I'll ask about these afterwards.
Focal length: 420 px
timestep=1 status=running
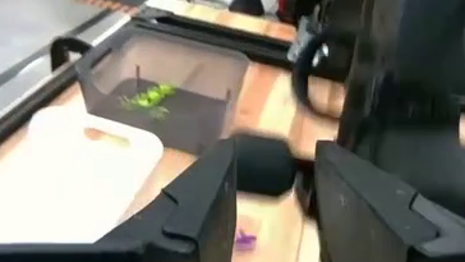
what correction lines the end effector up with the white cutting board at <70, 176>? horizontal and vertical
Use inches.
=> Needs 7.7 inches left and 7.5 inches down to point at the white cutting board at <70, 176>.
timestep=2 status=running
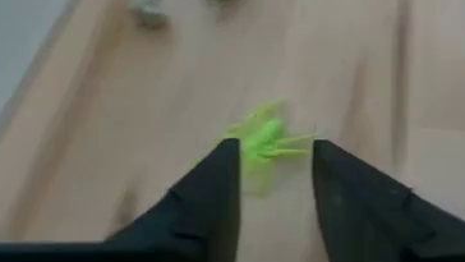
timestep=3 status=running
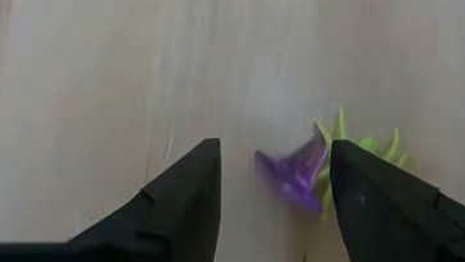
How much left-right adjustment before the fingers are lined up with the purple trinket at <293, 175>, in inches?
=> Estimate: 0.2 inches right.
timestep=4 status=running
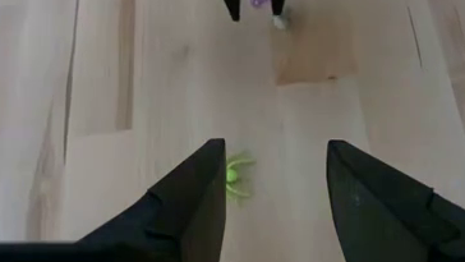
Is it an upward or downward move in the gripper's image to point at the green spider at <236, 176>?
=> Shift down, then it points at the green spider at <236, 176>.
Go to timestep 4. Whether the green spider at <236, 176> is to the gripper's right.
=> No.
